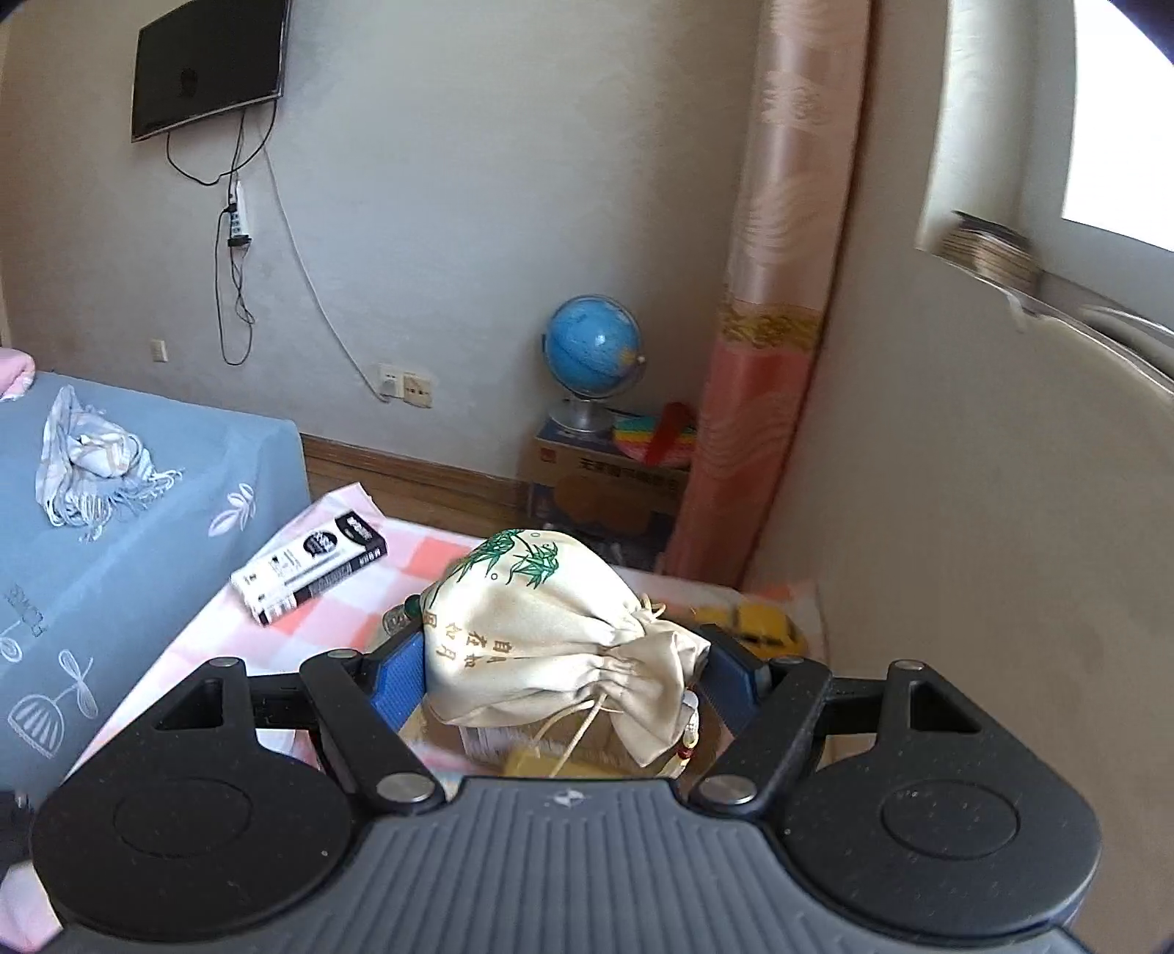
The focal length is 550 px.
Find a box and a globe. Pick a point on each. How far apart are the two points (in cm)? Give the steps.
Box: pixel (291, 574), depth: about 46.5 cm
Globe: pixel (593, 336), depth: about 102.0 cm
Offset across the image: about 49.4 cm
Depth offset = 102.0 - 46.5 = 55.5 cm
Distance = sqrt(offset across the image^2 + depth offset^2) = sqrt(49.4^2 + 55.5^2) = 74.3 cm
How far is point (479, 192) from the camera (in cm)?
108.9
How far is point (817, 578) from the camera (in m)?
0.556
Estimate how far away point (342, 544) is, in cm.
50.6
